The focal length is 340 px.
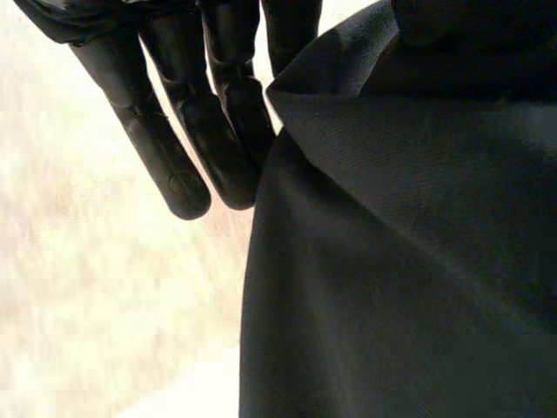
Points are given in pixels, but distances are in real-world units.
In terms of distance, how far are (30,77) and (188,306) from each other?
49.8 cm

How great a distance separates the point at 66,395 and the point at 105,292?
0.625 feet

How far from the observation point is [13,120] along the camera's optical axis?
0.576 meters

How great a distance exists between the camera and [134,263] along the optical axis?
2.117 feet

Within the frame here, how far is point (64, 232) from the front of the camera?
0.603 meters

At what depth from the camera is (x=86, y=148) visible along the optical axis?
0.616 metres

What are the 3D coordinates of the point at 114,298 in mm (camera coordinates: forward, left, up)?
(632, 307, -161)

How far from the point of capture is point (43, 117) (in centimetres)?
59.1

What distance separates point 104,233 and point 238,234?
0.255 meters

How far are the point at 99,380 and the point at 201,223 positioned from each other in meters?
0.343

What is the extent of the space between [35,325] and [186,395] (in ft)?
0.956

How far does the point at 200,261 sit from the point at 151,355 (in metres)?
0.201

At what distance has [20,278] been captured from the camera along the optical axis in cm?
57.8

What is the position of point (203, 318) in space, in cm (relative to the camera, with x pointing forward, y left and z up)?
(69.3, 15.5, -21.6)

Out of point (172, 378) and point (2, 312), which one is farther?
point (172, 378)

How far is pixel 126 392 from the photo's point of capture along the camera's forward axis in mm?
639

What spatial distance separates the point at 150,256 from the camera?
656 mm

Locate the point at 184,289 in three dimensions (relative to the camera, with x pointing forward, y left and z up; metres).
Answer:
(0.679, 0.188, -0.155)

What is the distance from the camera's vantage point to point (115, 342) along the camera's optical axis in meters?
0.632
